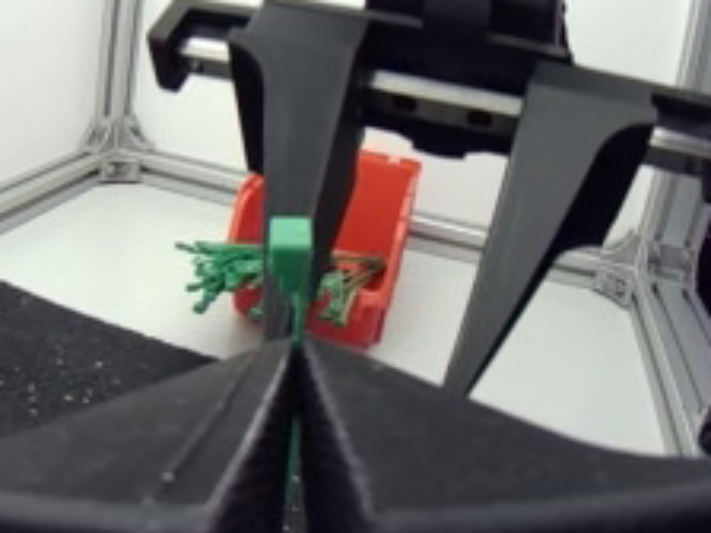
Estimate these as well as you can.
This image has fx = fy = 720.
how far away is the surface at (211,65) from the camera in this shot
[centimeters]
18.8 cm, roughly.

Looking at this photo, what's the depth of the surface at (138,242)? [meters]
It's 0.755 m away.

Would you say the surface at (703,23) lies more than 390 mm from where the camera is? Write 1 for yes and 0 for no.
1

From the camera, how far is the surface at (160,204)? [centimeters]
I'd say 85.9 cm.

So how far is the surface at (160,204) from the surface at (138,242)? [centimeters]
Estimated: 11.6 cm.

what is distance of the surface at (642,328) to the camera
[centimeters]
Its depth is about 72.5 cm.

